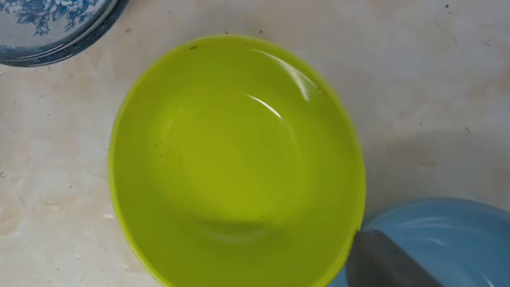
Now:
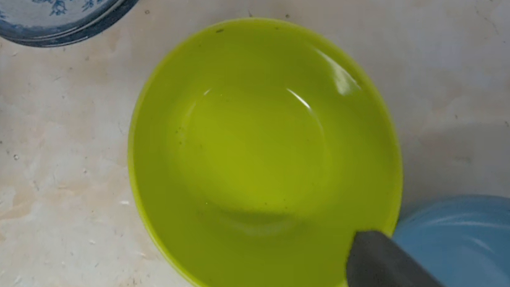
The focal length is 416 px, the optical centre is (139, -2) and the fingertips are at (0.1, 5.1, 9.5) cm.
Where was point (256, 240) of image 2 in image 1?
[234, 249]
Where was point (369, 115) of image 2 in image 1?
[335, 125]
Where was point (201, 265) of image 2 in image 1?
[182, 274]
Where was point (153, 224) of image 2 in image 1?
[134, 236]
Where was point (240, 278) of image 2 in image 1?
[219, 285]
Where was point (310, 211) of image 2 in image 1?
[285, 219]
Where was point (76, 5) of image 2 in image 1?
[59, 26]
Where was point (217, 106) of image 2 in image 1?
[195, 120]
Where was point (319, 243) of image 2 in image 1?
[294, 249]
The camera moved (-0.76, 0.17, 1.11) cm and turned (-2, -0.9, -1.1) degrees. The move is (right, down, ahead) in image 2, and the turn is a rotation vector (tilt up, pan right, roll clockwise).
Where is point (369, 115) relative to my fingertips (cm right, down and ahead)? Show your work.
Match in image 1: (335, 125)
Lens distortion: small
Without the rotation = (335, 125) rotated by (2, 0.9, 1.1) degrees = (339, 114)
Disparity in x = 339 - 369 = -30 px
Pixels from centre = 339 - 139 = 200 px
Depth = (focal length * move right - pixels from centre * move ahead) / disparity = (416 * (-0.76) - 200 * 1.11) / (-30) = (-316.16 - 222) / (-30) = -538.16 / (-30) = 17.9 cm
Right of the camera ≈ 9.9 cm
Down from the camera ≈ 4.7 cm
From the fingertips = (right, down, depth) - fingertips = (9.9, 4.7, 17.9) - (0.1, 5.1, 9.5) = (9.8, -0.4, 8.4) cm
Between the fingers? no
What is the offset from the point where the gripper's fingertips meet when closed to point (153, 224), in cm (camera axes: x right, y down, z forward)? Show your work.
Match in image 1: (134, 236)
Lens distortion: small, but non-square pixels can throw off triangulation
Depth by eye ≈ 18.3 cm
Right of the camera ≈ 0.6 cm
Down from the camera ≈ 9.2 cm
From the fingertips = (right, down, depth) - fingertips = (0.6, 9.2, 18.3) - (0.1, 5.1, 9.5) = (0.5, 4.1, 8.8) cm
Between the fingers? no
